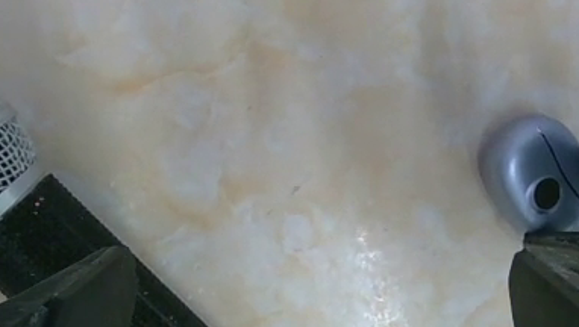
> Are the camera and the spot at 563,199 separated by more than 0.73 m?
No.
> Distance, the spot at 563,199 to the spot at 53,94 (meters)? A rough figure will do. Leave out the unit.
0.22
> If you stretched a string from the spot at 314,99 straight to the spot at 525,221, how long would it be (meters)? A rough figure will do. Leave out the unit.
0.11
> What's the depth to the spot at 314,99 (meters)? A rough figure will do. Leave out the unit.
0.28
